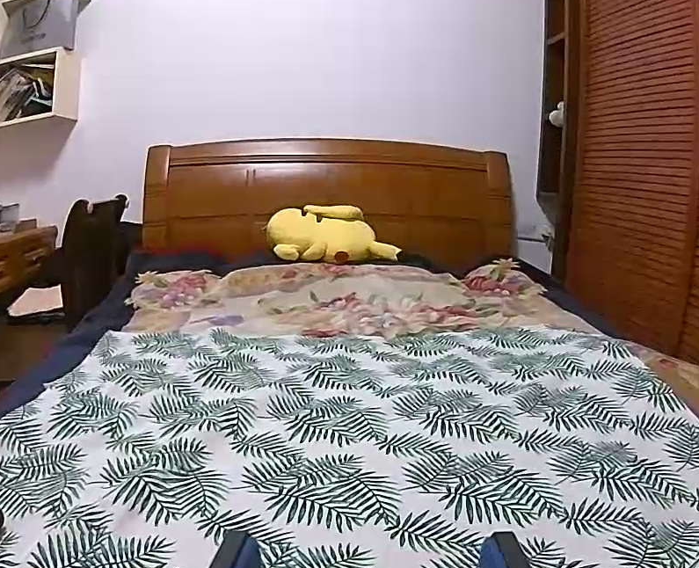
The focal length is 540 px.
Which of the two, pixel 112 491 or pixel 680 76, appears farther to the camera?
pixel 680 76

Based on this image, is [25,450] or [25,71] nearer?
[25,450]

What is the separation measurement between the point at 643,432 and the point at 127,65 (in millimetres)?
2225

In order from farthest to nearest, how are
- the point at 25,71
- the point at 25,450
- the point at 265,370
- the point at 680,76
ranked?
the point at 25,71 → the point at 680,76 → the point at 265,370 → the point at 25,450

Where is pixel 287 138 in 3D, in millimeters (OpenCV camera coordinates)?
(-250, -604, 2159)

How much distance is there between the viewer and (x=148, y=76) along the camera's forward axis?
6.696 feet

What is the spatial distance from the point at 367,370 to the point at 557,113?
1435 mm

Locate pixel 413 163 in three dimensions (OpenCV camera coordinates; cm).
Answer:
(25.3, -49.9, 216.0)

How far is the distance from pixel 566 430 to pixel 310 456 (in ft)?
1.308

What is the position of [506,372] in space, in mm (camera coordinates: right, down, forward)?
(306, 166, 1015)

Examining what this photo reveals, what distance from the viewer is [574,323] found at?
1.404 meters

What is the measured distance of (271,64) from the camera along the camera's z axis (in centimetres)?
209.8

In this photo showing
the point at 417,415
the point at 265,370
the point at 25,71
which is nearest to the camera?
the point at 417,415

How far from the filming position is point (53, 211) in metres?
2.088

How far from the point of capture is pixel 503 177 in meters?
2.219

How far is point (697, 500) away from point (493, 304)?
107.9 cm

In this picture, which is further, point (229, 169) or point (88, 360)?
point (229, 169)

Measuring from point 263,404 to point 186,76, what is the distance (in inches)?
67.54

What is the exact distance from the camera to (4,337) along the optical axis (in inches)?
56.52

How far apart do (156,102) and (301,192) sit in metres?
0.739

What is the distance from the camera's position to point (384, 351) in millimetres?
1161

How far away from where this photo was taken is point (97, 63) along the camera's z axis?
1997 mm

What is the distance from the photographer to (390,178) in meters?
2.136
